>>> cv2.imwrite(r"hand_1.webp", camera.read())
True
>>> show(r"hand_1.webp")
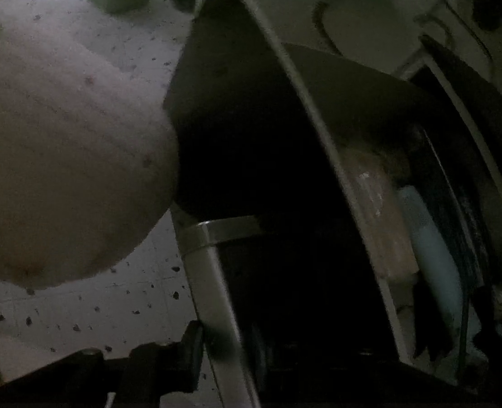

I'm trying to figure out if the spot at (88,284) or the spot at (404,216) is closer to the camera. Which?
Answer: the spot at (404,216)
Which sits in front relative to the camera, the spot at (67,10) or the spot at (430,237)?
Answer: the spot at (430,237)
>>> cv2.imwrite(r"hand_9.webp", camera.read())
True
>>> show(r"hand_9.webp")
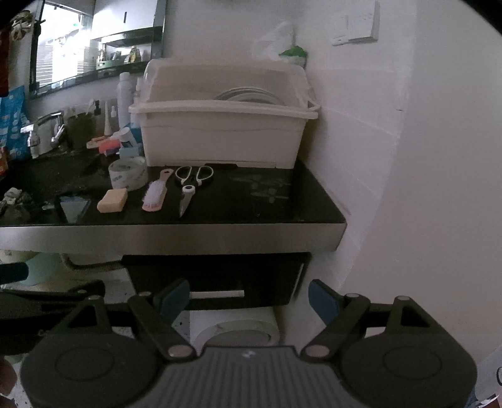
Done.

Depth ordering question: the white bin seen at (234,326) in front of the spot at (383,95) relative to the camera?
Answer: no
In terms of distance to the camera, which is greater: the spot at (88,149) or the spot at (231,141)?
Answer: the spot at (88,149)
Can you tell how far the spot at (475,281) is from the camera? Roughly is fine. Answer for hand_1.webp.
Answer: 25 cm
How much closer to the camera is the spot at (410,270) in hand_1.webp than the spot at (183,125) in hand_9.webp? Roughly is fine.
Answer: 16 cm
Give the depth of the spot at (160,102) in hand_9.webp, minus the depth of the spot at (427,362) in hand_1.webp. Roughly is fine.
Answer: 13 cm
